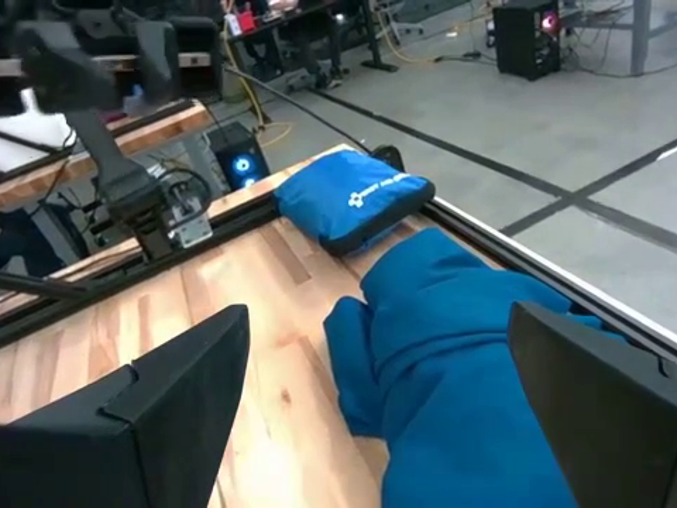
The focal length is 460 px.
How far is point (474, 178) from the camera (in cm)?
248.1
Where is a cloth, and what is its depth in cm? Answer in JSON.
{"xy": [430, 392], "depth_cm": 32.8}
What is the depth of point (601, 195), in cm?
205.0
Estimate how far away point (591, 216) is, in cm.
195.5
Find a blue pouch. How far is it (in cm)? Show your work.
Location: (346, 198)
Endpoints: (303, 232), (389, 166)
Apparent size = √((389 - 303)² + (232 - 166)²) = 108 px
Physical size ≈ 15.1 cm
Depth = focal length · physical size / apparent size = 460 · 15.1 / 108 = 64.3 cm
